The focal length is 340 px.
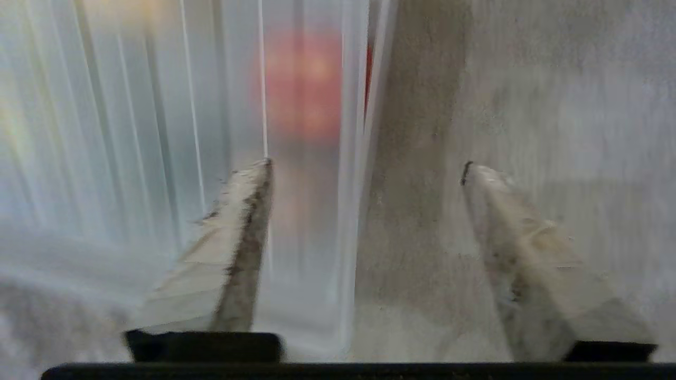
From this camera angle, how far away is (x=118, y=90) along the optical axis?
25.1 centimetres

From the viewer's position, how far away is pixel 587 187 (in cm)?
17.9

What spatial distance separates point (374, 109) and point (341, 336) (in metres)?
0.175

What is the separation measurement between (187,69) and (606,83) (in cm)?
24.4

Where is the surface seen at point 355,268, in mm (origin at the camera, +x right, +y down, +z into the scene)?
(11, 54, 241)

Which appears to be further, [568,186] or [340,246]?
[340,246]

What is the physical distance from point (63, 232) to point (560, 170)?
0.421 metres

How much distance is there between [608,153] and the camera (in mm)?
171

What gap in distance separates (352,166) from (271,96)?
69mm

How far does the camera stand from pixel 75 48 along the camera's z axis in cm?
25.1

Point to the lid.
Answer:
(159, 131)

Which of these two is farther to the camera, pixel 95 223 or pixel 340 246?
pixel 95 223

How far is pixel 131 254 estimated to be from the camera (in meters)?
0.313

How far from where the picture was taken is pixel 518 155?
7.27 inches

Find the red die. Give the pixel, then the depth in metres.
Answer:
[303,79], 0.210 metres

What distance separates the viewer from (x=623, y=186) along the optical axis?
0.174 metres

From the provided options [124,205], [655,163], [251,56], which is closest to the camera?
[655,163]

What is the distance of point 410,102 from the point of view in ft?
0.636

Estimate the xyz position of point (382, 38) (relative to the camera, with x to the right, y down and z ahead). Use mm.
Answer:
(24, -85, 188)
